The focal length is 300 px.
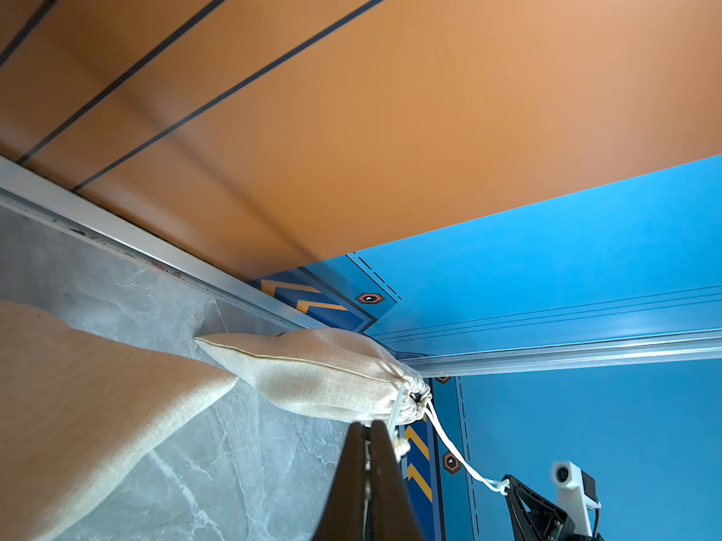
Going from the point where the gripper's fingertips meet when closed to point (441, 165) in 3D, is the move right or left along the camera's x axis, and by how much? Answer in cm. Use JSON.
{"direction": "right", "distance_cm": 6.2}

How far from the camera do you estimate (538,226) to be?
313 mm

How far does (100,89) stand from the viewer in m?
0.195

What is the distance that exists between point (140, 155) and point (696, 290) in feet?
2.342

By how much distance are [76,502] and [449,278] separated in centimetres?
39.0

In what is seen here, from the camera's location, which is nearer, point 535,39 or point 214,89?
point 535,39

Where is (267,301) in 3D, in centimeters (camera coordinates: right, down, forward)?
(-13.7, 4.2, 45.3)

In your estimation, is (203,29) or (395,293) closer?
(203,29)

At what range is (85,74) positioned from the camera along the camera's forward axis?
18.6cm

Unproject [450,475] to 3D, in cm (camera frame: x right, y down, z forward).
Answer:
(22.1, 47.3, 74.9)

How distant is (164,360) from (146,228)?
198 mm

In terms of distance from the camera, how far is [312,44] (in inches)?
6.64

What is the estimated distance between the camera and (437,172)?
0.821 feet

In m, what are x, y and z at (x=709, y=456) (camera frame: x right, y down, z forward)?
(0.668, 0.334, 0.567)

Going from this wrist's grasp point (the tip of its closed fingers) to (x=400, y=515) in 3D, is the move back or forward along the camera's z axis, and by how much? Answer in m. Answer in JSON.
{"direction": "back", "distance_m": 0.035}

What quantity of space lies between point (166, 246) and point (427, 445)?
0.754 m

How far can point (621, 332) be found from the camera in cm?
62.5

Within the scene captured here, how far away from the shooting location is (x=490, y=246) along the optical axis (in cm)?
34.7

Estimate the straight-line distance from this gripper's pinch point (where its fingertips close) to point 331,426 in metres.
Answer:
0.463

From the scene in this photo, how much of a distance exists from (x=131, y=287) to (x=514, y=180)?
1.157 feet

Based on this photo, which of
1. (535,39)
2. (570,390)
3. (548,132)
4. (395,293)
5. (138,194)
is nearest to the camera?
(535,39)

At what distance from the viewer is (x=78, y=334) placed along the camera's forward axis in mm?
189

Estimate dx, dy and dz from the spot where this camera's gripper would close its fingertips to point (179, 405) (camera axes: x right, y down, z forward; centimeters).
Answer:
(-9.7, 1.7, 6.5)

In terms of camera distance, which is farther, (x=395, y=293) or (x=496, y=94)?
(x=395, y=293)

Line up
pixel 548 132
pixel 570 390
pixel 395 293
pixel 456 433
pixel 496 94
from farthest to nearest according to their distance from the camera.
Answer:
pixel 456 433, pixel 570 390, pixel 395 293, pixel 548 132, pixel 496 94

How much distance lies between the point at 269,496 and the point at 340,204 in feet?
1.117

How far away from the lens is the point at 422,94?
0.629 ft
